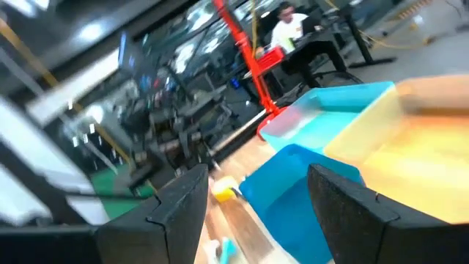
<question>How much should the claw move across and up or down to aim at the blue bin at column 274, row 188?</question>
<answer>0.054 meters right and 0.192 meters down</answer>
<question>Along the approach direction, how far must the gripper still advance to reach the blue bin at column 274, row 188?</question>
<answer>0.274 meters</answer>
